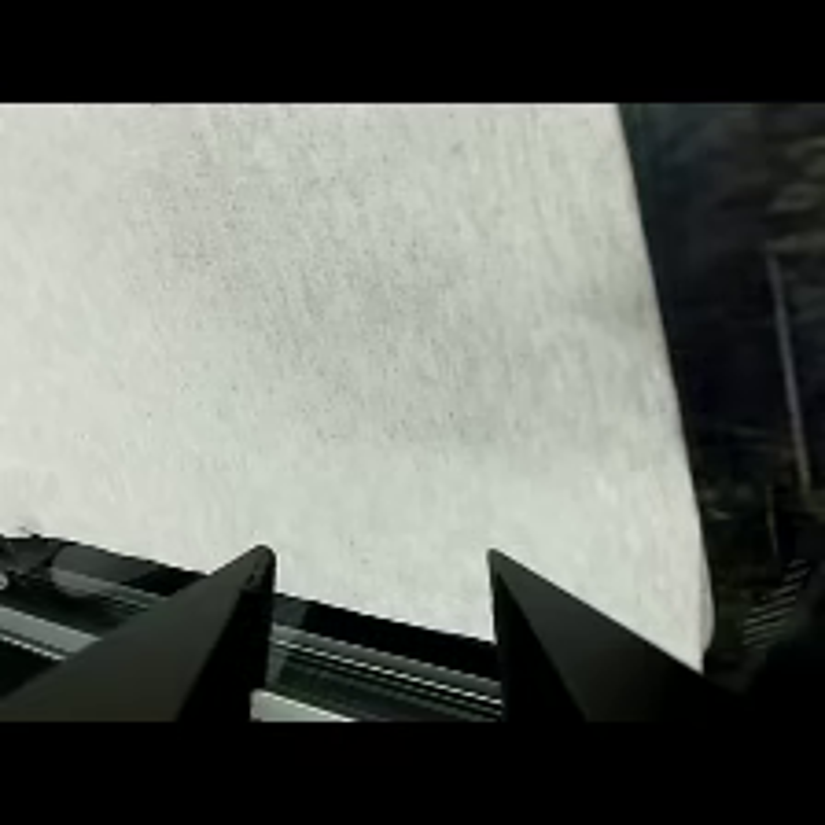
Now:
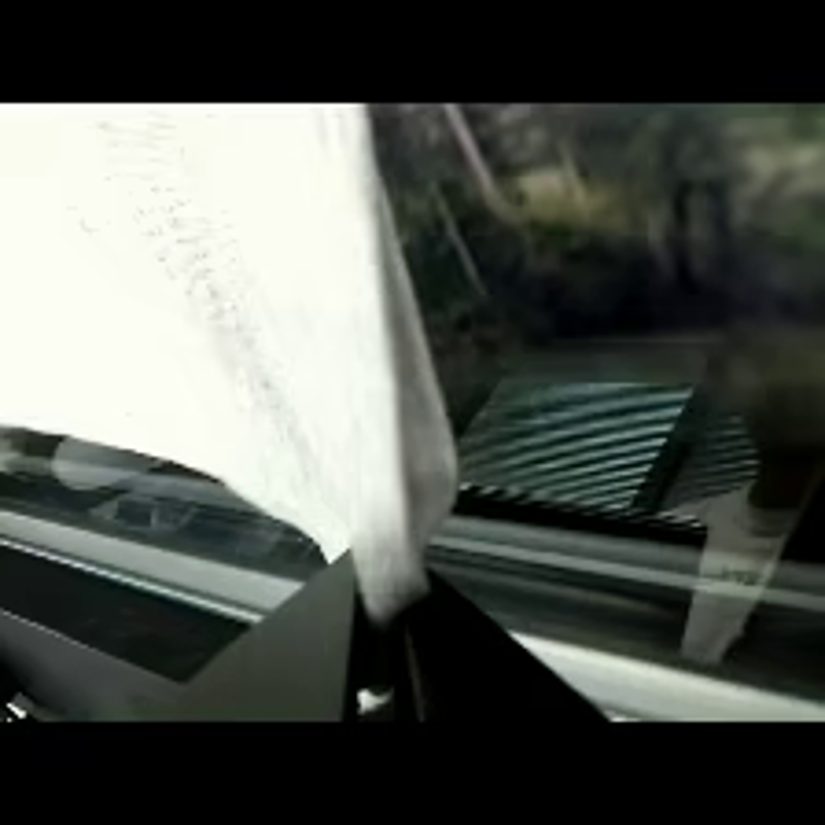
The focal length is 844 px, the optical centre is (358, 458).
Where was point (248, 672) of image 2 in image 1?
on the gripper
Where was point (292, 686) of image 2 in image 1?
on the gripper
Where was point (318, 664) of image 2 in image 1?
on the gripper
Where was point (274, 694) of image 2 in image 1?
on the gripper
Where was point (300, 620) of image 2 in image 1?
on the gripper
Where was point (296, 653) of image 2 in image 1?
on the gripper
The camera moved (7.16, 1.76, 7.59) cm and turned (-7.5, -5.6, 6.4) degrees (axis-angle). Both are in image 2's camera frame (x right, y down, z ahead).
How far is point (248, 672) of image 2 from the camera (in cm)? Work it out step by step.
In image 1: it moves with the camera, so can't triangulate
Depth ≈ 11.0 cm
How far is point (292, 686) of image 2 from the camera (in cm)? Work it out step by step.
In image 1: it moves with the camera, so can't triangulate
Depth ≈ 10.7 cm
